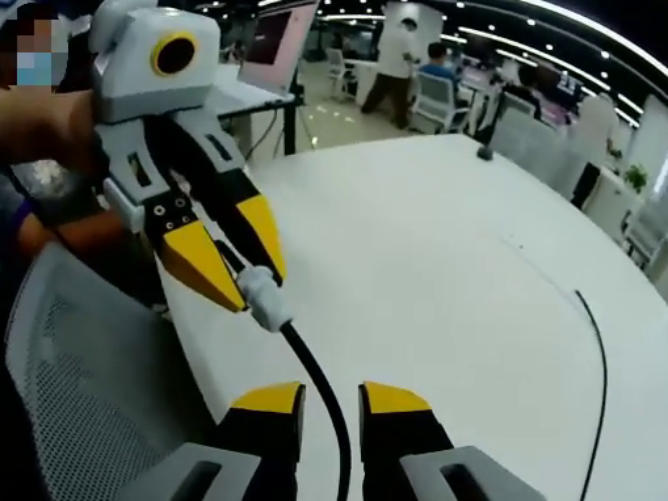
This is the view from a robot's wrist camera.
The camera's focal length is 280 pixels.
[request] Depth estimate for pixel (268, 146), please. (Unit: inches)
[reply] Roughly 77.8 inches.
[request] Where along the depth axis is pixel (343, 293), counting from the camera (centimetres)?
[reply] Pixel (343, 293) sits about 36.0 centimetres away.
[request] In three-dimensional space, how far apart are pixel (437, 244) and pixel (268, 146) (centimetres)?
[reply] Around 183.7 centimetres, point to point.
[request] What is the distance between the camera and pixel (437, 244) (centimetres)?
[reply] Maybe 46.0 centimetres.
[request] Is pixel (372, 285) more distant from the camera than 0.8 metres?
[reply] No
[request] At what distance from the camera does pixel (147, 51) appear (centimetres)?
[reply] Estimated at 8.8 centimetres.
